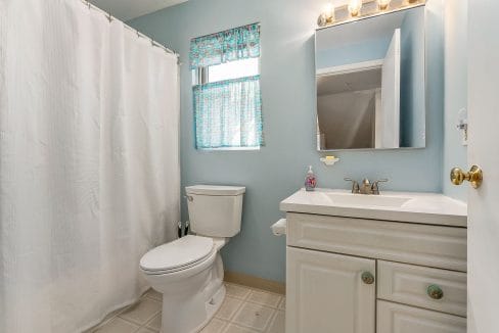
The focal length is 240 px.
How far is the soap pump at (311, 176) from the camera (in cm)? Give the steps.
Edge pixels: (310, 165), (310, 191)
Physical span ≈ 15.8 cm
Apparent span = 191 - 165 = 26 px
Distance = focal length * physical span / apparent span = 240 * 15.8 / 26 = 145.8 cm
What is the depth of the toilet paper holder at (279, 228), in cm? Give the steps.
Edge pixels: (279, 218), (279, 235)
Physical span ≈ 8.9 cm
Apparent span = 235 - 218 = 17 px
Distance = focal length * physical span / apparent span = 240 * 8.9 / 17 = 125.6 cm
